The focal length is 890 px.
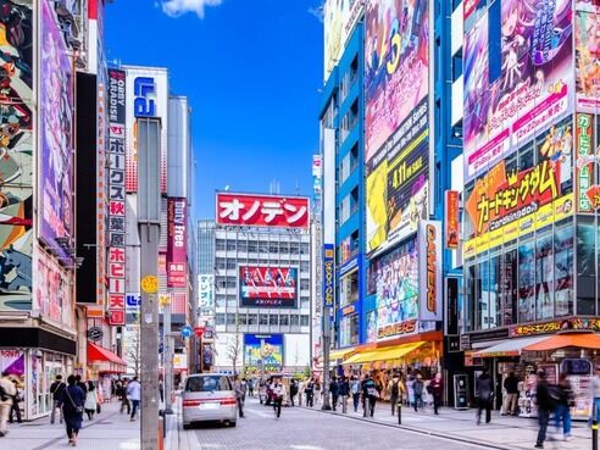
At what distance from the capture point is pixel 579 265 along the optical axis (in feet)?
91.0

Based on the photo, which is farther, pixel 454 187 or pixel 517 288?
pixel 454 187

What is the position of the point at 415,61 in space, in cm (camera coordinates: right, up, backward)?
(619, 878, -4763)

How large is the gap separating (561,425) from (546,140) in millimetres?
9876

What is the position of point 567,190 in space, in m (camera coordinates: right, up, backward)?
(8.48, 1.08, -28.14)

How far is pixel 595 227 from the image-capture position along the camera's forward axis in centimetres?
2774

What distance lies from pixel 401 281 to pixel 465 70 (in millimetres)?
13724

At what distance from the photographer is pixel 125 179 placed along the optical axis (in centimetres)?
5292

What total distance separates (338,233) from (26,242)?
140 ft

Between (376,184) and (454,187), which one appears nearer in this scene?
(454,187)

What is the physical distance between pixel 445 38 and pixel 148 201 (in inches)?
1293

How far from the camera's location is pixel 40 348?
98.2ft

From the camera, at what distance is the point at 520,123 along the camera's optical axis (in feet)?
105

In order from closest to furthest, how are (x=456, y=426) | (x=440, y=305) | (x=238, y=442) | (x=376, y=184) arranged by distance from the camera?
(x=238, y=442)
(x=456, y=426)
(x=440, y=305)
(x=376, y=184)

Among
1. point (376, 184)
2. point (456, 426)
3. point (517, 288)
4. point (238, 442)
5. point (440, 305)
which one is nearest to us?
point (238, 442)

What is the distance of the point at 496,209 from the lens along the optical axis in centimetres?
3399

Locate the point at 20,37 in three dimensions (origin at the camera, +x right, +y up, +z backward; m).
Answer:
(-9.56, 6.41, -30.15)

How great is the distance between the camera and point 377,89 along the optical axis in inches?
2243

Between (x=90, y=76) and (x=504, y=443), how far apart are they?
29948 mm

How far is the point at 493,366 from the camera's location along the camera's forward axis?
120ft

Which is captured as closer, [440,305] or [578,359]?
[578,359]

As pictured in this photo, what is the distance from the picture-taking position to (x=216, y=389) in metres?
26.7

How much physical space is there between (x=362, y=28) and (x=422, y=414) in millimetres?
36294
